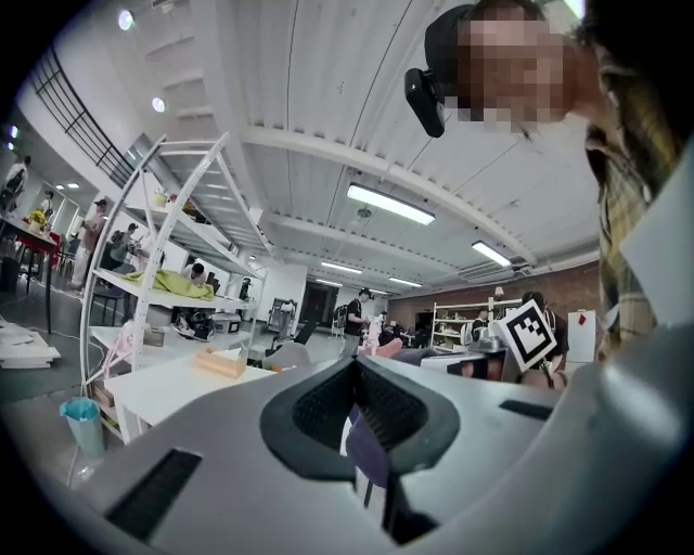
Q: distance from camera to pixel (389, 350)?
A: around 270 cm
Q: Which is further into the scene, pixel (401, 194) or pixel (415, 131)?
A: pixel (401, 194)
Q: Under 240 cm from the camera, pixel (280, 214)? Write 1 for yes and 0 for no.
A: 0
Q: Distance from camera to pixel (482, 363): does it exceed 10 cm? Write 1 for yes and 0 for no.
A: 1
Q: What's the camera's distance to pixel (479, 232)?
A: around 252 cm
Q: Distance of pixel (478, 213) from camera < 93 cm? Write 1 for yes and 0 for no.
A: 0
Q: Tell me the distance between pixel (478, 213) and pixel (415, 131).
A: around 157 cm
